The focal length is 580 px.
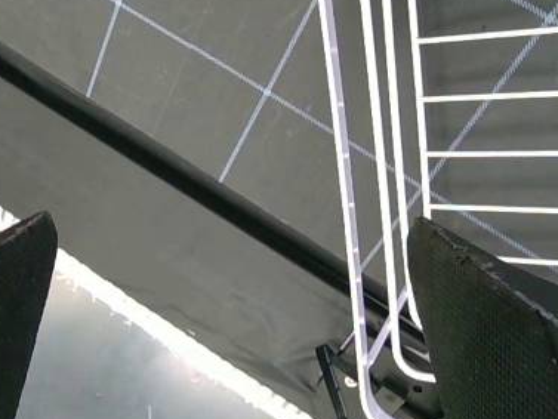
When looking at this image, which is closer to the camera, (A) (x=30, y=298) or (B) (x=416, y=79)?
(A) (x=30, y=298)

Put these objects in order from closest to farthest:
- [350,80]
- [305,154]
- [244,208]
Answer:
[350,80], [305,154], [244,208]

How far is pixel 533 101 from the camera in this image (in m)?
0.293

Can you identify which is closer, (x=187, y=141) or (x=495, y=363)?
(x=495, y=363)

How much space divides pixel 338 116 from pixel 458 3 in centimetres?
12.0

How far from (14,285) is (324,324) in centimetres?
29.3

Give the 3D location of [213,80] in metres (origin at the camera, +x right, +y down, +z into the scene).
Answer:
(-0.039, -0.078, 0.344)

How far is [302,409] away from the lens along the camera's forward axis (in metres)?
0.432

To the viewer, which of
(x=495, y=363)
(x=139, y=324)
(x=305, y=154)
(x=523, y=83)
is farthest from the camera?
(x=139, y=324)

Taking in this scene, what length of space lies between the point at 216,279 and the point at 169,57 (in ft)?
0.510

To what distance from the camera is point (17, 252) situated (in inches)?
4.81

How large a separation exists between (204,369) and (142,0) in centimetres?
27.1

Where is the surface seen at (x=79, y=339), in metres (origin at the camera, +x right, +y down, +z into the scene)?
(-0.166, 0.108, 0.482)

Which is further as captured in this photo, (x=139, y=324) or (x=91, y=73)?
(x=139, y=324)

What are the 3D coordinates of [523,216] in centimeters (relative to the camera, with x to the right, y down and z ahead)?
(13.1, 0.3, 32.2)

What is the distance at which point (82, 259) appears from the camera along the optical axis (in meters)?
0.441

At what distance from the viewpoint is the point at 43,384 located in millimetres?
525

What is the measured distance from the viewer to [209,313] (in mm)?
422

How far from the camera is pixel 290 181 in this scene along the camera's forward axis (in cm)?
35.8

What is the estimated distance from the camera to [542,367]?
88 mm

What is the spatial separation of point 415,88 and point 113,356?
32.3 centimetres

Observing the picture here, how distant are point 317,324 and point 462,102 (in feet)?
0.576

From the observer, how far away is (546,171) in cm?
30.7
